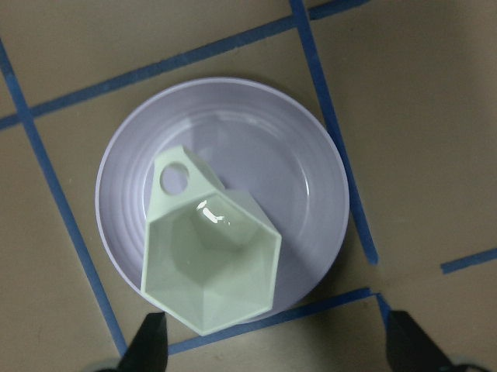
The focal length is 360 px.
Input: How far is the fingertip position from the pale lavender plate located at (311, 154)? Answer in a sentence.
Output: The gap between the jaw tips and the pale lavender plate located at (311, 154) is about 6.2 inches.
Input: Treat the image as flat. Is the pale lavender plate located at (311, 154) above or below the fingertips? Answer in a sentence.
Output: The pale lavender plate located at (311, 154) appears above the fingertips in the image.
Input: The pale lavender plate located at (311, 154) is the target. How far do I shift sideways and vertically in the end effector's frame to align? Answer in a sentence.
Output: The gripper should go 1.4 inches to the right and 2.8 inches up.
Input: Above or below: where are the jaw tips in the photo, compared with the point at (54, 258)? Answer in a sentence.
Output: The jaw tips appear below the point at (54, 258) in the photo.
